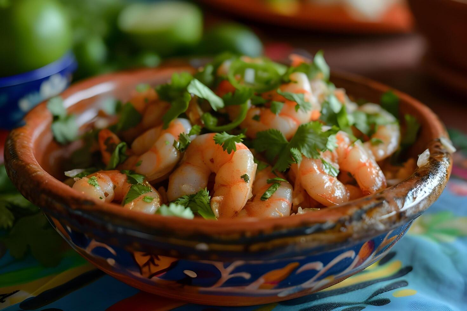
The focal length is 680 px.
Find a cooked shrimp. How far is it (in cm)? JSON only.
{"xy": [116, 191], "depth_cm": 26.8}
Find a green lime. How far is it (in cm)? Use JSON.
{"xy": [231, 40], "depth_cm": 48.5}
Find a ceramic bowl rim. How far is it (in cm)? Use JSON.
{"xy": [139, 220], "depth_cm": 22.2}
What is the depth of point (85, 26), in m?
0.510
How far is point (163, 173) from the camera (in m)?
0.279
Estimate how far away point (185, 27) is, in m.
0.510
